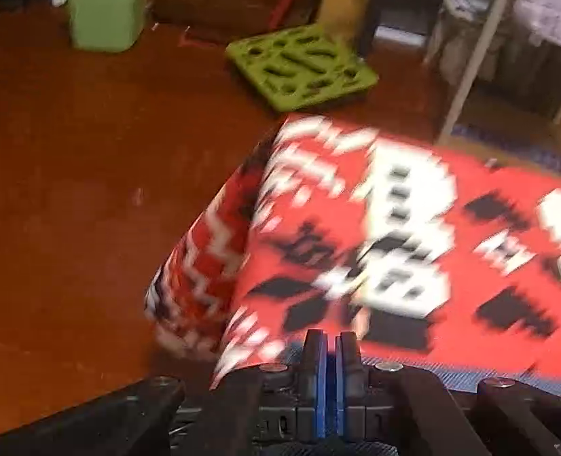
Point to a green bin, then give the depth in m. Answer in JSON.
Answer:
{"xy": [107, 1], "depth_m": 1.212}

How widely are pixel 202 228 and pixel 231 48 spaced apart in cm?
94.9

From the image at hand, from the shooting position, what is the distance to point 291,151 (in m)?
0.28

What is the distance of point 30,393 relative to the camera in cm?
66.9

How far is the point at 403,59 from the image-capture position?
1.50 metres

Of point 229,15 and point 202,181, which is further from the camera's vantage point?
point 229,15

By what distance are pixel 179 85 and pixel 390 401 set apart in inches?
49.05

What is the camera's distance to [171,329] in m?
0.52

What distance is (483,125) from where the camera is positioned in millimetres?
1251

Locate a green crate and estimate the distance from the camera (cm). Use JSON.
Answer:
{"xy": [301, 73], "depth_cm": 120.6}

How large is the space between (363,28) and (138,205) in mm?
771

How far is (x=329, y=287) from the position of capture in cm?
22.4

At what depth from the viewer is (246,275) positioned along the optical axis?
0.736 feet

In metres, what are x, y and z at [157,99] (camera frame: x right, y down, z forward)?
(-0.307, -0.313, 1.191)

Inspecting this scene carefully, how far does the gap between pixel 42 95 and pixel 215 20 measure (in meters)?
0.56

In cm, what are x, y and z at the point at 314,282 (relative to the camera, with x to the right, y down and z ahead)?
(1.5, 2.4, 22.4)

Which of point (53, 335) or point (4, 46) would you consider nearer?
point (53, 335)

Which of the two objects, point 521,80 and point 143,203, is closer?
point 143,203

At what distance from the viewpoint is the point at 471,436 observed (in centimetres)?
7.1
